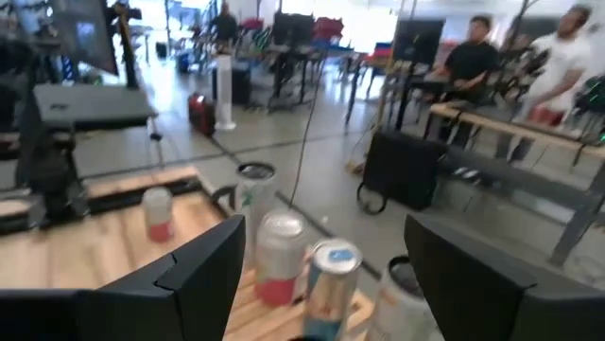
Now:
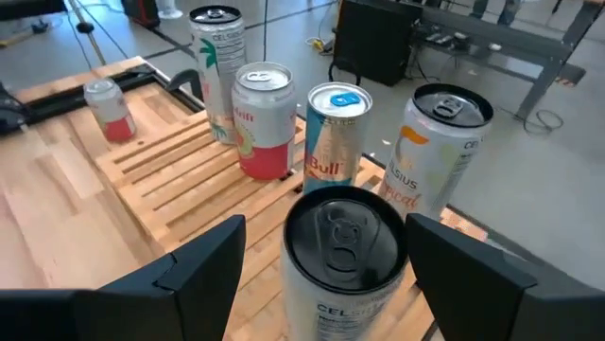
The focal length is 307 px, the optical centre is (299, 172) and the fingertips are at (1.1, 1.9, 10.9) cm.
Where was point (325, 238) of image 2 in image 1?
out of view
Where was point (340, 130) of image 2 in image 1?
[333, 281]
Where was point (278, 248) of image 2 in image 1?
out of view
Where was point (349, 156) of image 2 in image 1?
[340, 303]
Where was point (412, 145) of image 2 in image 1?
[386, 305]
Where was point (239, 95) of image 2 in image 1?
[262, 235]
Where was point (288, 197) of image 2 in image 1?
[296, 322]
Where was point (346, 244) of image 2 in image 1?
out of view
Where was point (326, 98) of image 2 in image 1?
[326, 253]
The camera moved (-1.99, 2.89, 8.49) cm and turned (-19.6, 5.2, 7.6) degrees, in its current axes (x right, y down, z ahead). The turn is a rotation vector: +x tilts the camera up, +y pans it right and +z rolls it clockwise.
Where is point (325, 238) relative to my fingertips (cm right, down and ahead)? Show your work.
Match in image 1: out of view, so can't triangulate
Depth ≈ 11.4 cm
Right of the camera = (x − centre x) × depth / focal length = (325 − 299) × 11.4 / 307 = 1.0 cm
Down from the camera = (y − centre y) × depth / focal length = (238 − 172) × 11.4 / 307 = 2.5 cm
From the fingertips = (right, down, depth) − fingertips = (1.0, 2.5, 11.4) − (1.1, 1.9, 10.9) = (-0.1, 0.6, 0.5) cm
Is that point where the fingertips would close? yes
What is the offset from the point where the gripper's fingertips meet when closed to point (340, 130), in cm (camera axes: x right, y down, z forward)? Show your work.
Match in image 1: (333, 281)
Lens distortion: small
With the camera's turn undone = (333, 281) rotated by (19.6, -5.2, -7.6) degrees = (310, 168)
Disparity in y = 168 − 130 = 38 px
Pixels from centre = 168 − 172 = -4 px
Depth = (focal length × move down − pixels from centre × move ahead) / disparity = (307 × 2.89 − (-4) × 8.49) / 38 = (887.23 − (-33.96)) / 38 = 921.19 / 38 = 24.2 cm
Right of the camera = (x − centre x) × depth / focal length = (340 − 299) × 24.2 / 307 = 3.2 cm
Down from the camera = (y − centre y) × depth / focal length = (130 − 172) × 24.2 / 307 = -3.3 cm
From the fingertips = (right, down, depth) − fingertips = (3.2, -3.3, 24.2) − (1.1, 1.9, 10.9) = (2.1, -5.2, 13.3) cm
Is that point where the fingertips would close? no
